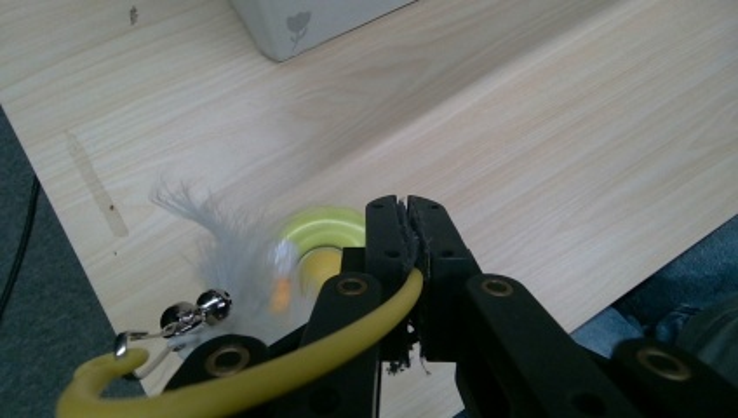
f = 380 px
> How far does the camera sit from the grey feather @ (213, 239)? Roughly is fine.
Around 27 cm.
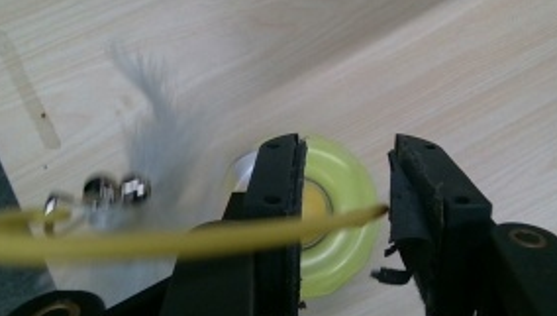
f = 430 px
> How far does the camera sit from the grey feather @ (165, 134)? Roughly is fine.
Around 28 cm.
